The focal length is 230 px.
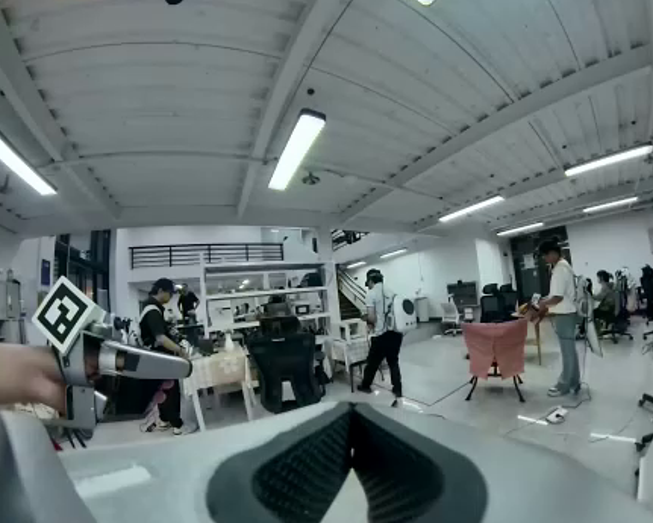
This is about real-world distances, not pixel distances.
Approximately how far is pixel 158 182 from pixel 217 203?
102.7cm

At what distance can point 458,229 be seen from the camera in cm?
526.1

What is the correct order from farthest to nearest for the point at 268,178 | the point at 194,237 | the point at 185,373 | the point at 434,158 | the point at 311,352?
the point at 194,237 → the point at 268,178 → the point at 434,158 → the point at 311,352 → the point at 185,373

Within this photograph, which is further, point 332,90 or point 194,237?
point 194,237

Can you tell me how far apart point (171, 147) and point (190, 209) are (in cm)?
150.4

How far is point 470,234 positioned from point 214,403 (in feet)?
20.19

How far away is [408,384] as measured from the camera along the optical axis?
104.93 inches

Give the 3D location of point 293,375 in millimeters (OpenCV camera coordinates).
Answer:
(-276, 886, 1660)

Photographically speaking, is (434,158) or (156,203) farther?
(156,203)

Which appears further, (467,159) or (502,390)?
(467,159)

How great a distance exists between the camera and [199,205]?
355.5 centimetres

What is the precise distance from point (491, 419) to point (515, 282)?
4810 mm

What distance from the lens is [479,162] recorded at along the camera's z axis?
9.506 ft

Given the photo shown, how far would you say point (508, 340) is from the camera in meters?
1.67

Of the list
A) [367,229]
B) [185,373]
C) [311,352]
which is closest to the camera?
[185,373]

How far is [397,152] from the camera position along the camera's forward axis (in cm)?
271.3

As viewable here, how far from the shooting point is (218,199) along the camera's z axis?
3.46 m

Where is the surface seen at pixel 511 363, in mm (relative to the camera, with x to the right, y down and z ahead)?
(1779, 936, 1658)

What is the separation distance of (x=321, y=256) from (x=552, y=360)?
13.915ft

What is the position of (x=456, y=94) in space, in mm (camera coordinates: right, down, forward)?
(1170, -1620, 1762)

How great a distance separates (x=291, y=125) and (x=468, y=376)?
3692 millimetres

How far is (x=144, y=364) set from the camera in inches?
8.17

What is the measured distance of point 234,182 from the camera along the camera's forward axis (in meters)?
3.08
